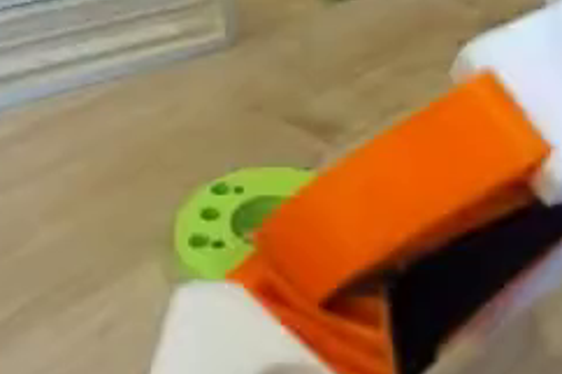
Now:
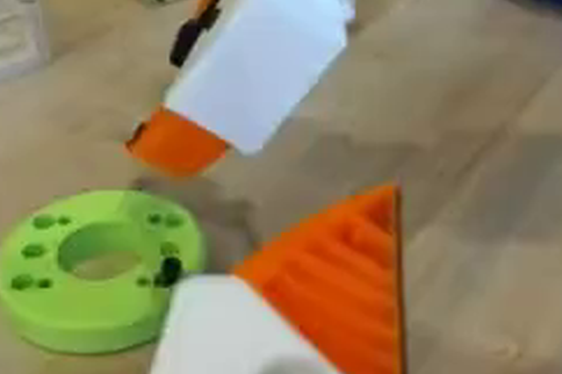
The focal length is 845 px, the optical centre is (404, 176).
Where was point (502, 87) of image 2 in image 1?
out of view
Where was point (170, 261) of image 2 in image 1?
hidden
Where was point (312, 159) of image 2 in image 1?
hidden
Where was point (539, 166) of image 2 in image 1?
out of view
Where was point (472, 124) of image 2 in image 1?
out of view
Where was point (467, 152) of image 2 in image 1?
out of view
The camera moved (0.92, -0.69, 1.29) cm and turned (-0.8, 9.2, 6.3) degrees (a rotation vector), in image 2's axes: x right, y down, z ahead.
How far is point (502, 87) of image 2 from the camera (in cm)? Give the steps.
Match in image 1: out of view, so can't triangulate
Depth by eye ≈ 54.7 cm
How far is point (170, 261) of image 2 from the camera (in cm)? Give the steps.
Match in image 1: hidden, so can't triangulate
Depth by eye ≈ 36.6 cm
